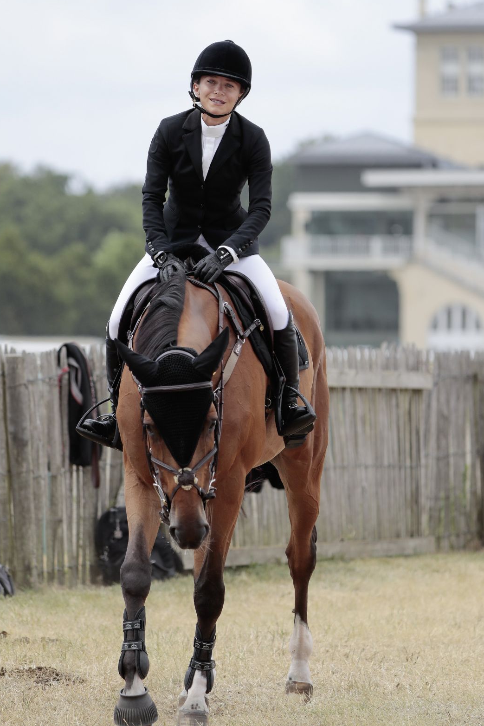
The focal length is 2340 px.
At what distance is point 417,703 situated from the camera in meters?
11.4

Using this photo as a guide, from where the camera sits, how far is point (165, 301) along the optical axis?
10.1m

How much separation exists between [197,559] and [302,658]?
4.89 ft

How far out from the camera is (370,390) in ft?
71.1

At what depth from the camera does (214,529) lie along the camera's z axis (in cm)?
1038

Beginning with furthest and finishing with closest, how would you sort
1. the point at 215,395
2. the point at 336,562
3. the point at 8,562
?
the point at 336,562
the point at 8,562
the point at 215,395

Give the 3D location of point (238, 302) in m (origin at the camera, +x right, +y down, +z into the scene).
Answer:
(-0.02, -0.28, 11.10)

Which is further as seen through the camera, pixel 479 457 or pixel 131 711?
pixel 479 457

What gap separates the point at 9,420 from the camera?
17.5 metres

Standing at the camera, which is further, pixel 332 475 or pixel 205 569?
pixel 332 475

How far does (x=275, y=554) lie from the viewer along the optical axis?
20642 millimetres

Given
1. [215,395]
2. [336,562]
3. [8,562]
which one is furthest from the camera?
[336,562]

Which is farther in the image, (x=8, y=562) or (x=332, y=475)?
(x=332, y=475)

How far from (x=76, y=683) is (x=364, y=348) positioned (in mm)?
10670

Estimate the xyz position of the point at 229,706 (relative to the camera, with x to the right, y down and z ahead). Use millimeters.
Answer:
(-60, 1638, 11152)

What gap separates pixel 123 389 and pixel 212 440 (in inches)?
35.1

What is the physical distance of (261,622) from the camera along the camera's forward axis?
15.4m

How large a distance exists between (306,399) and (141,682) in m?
2.17

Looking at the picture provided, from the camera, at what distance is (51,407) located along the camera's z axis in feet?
59.3

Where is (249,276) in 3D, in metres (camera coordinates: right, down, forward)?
(0.04, -0.43, 11.57)

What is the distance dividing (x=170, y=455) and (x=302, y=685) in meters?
2.63

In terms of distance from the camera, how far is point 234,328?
10705 millimetres

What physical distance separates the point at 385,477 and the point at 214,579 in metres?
11.9
